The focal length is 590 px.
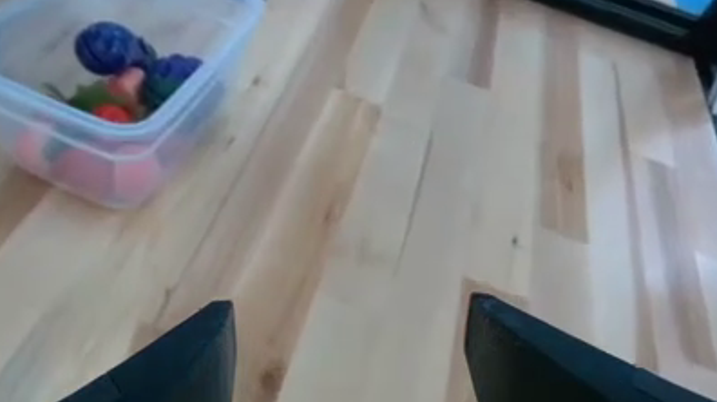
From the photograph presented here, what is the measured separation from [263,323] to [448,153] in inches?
8.82

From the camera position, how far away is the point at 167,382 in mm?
69

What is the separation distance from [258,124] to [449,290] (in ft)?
0.61

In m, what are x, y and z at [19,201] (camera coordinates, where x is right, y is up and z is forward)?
(-0.204, 0.000, 0.332)

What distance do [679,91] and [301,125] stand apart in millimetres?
442

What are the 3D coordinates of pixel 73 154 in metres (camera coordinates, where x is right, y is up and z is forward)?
(-0.154, 0.025, 0.301)

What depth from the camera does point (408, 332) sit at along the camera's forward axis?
354 millimetres

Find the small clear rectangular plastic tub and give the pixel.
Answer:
(111, 69)

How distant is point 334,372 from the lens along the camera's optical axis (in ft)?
1.05

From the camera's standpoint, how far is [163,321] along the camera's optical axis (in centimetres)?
31.0

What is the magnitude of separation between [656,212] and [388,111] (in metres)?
0.23

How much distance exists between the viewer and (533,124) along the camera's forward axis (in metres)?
0.54

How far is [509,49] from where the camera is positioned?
2.039 ft

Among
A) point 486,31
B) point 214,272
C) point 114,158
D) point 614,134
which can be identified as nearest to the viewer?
point 114,158

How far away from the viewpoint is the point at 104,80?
1.230 ft

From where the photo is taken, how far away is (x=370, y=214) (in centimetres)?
41.0

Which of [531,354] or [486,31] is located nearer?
[531,354]

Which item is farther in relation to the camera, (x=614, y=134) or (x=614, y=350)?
(x=614, y=134)
